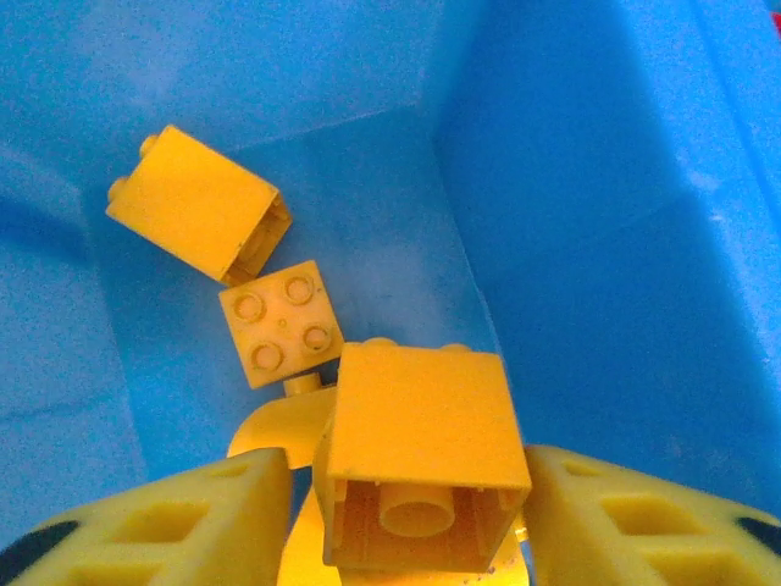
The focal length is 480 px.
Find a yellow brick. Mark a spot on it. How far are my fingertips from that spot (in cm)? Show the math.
Where the fingertips would meet: at (403, 473), depth ≈ 9.3 cm
Yellow brick: at (210, 213), depth ≈ 13.6 cm
Forward = object depth − fingertip depth = 13.6 − 9.3 = 4.3 cm
Right of the fingertips ≈ -5.4 cm
Down from the fingertips ≈ -5.8 cm
Straight-line distance = √(forward² + right² + down²) = √(4.3² + (-5.4)² + (-5.8)²) = 9.0 cm
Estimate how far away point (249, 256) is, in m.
0.156
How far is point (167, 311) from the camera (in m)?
0.164
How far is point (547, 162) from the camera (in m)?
0.101
